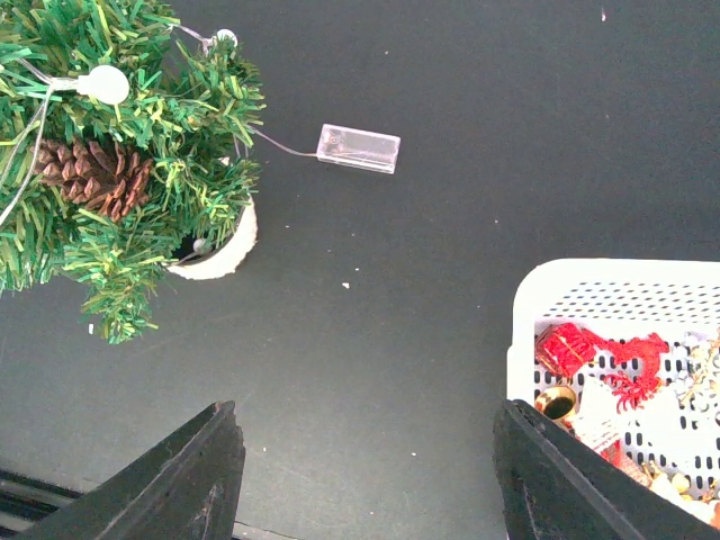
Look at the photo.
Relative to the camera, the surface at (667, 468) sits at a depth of 14.1 inches.
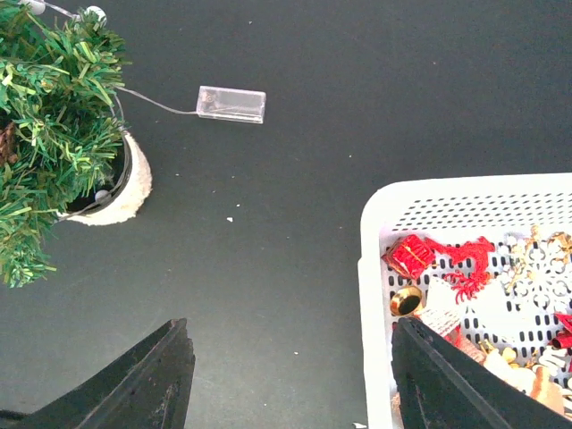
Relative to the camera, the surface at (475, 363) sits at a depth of 2.6 inches.
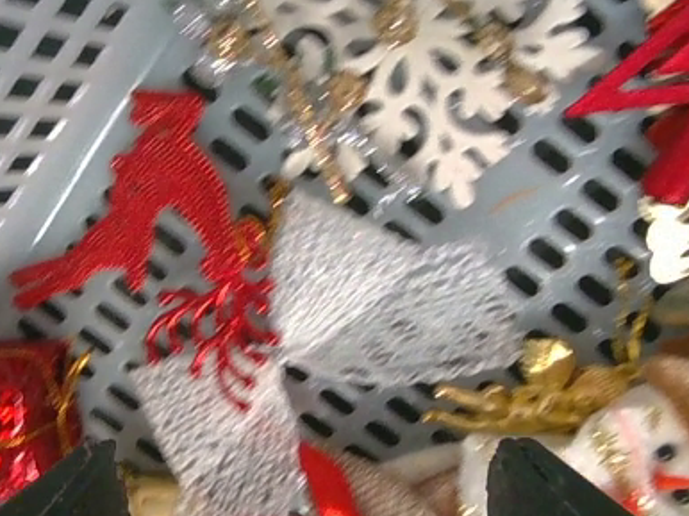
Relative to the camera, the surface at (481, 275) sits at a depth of 6.7 inches.
